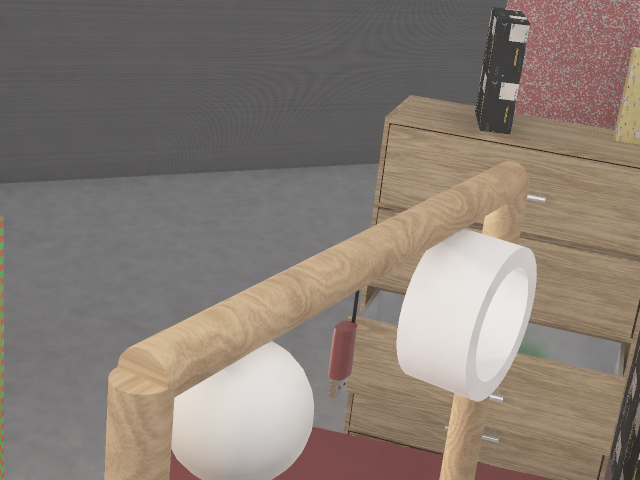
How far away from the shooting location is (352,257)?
0.545 m

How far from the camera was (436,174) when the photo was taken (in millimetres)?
1939

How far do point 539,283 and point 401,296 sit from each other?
30.0cm

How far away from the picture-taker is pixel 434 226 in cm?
61.7

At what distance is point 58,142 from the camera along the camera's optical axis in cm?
389.3

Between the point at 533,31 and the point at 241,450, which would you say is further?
the point at 533,31

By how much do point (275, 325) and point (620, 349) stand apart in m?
1.624

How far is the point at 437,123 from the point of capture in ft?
6.374

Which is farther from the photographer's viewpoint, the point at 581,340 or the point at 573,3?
the point at 573,3

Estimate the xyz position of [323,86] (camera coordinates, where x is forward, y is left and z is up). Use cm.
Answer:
(433.6, -1.4, 63.6)

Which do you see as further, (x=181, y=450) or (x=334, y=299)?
(x=334, y=299)

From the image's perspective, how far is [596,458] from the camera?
2024 mm

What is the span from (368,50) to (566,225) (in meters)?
2.604

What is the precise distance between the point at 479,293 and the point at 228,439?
0.217 meters

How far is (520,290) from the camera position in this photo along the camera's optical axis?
0.692m

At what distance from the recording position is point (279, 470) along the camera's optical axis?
48.2 cm

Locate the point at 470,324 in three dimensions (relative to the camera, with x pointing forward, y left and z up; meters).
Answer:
(0.620, -0.089, -0.050)

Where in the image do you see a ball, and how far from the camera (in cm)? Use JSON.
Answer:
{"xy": [245, 418], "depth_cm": 46.3}
